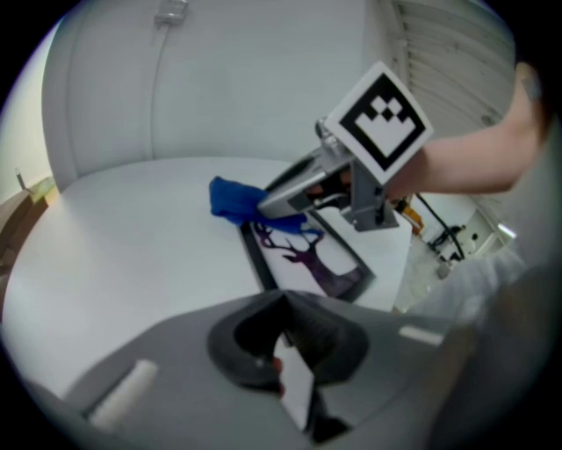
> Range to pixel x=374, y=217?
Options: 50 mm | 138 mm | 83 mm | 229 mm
138 mm
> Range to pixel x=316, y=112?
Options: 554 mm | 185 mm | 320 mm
554 mm
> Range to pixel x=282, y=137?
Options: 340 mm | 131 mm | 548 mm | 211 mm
548 mm
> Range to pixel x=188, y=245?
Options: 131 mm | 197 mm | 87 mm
131 mm
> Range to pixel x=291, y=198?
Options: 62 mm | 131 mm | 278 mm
131 mm
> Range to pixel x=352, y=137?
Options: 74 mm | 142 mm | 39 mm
74 mm
